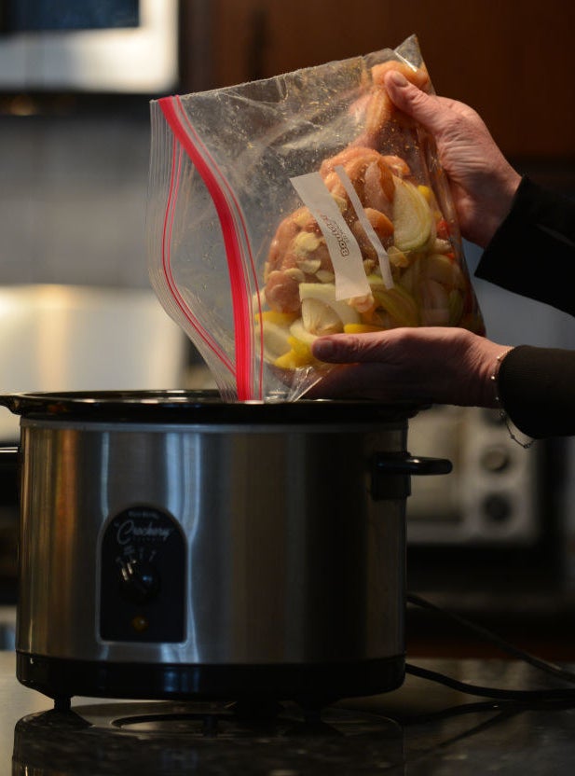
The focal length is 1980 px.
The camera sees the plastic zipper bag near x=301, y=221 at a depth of 150.8 centimeters.
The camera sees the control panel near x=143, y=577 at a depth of 137.6 centimeters.
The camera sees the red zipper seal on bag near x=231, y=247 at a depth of 152.6 centimeters.
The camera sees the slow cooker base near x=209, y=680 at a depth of 136.4 centimeters.
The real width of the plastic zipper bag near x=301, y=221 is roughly 27.5 centimeters.
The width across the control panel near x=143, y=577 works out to 5.8 centimeters.
